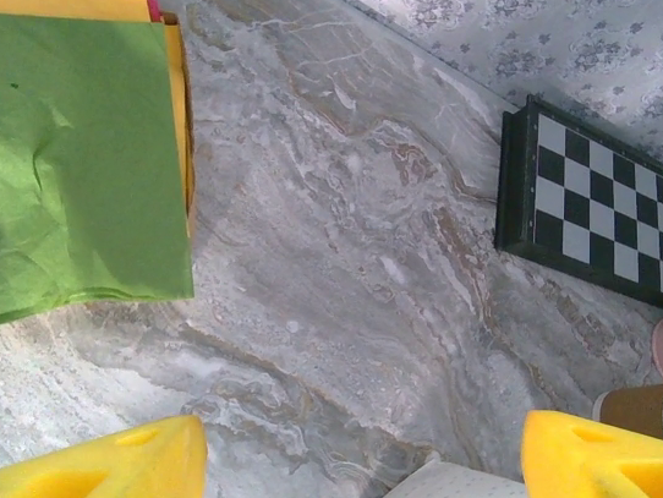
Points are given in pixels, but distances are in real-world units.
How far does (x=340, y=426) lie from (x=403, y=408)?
6.3cm

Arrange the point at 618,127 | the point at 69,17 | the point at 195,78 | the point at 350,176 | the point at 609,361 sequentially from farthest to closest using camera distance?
the point at 618,127 > the point at 609,361 > the point at 350,176 > the point at 195,78 > the point at 69,17

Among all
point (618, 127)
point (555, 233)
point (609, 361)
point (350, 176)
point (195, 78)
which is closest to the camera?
point (195, 78)

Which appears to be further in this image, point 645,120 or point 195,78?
point 645,120

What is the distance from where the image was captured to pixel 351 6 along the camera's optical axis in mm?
525

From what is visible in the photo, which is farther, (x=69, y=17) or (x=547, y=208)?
(x=547, y=208)

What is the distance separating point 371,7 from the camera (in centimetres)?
53.8

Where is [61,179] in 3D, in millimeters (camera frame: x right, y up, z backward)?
(-159, 41, -290)

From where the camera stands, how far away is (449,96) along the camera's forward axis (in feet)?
1.794

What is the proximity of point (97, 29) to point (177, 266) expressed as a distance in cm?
17.7

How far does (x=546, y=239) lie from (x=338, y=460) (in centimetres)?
30.4

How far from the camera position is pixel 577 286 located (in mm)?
550

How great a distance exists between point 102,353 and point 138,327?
1.18 inches

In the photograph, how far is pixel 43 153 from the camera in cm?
29.0

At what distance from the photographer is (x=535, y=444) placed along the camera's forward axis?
0.085 m

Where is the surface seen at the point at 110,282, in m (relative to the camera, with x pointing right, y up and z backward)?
(-0.128, -0.019, -0.283)

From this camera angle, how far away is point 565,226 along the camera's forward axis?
20.03 inches

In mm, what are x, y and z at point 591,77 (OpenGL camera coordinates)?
(300, 197, -539)

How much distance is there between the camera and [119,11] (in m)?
0.353

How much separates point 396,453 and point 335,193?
0.241 m

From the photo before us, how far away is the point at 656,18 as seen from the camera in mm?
458

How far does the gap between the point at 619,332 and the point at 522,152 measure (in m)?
0.252

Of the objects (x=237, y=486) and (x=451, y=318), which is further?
(x=451, y=318)
